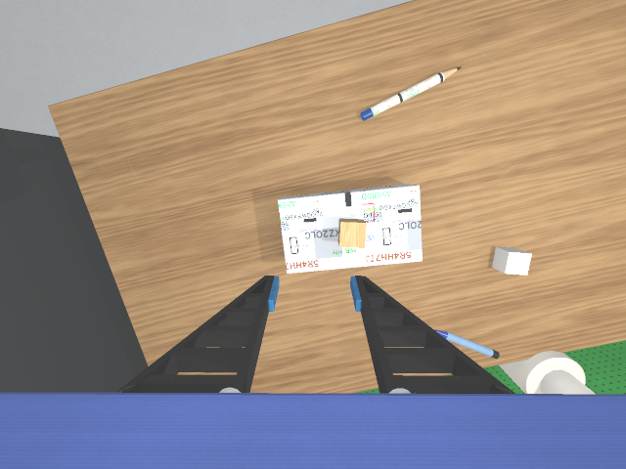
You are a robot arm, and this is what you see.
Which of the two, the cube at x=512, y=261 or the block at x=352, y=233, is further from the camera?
The cube.
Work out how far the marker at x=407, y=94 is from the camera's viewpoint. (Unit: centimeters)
39.2 centimeters.
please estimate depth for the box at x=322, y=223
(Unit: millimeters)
379 millimeters.
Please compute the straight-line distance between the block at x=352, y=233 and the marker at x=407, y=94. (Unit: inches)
8.1 inches.
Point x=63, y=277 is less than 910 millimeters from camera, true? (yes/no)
Yes.
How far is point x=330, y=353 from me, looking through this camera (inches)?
18.9 inches.
